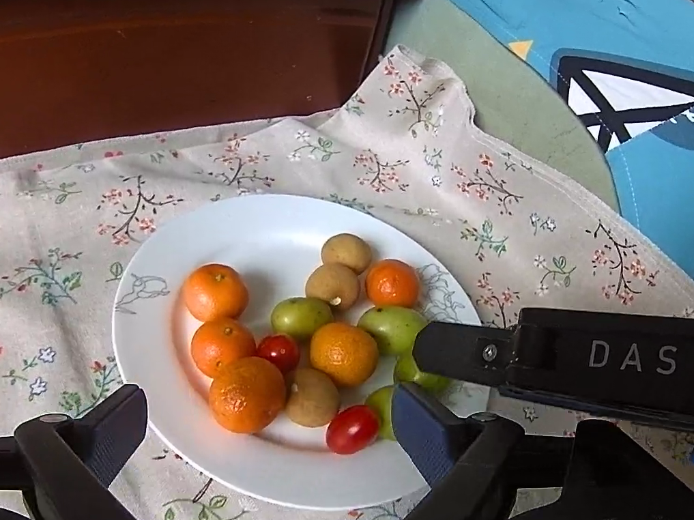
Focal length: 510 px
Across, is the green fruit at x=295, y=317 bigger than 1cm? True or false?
true
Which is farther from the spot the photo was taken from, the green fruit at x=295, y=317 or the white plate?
the white plate
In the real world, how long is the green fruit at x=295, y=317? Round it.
~3cm
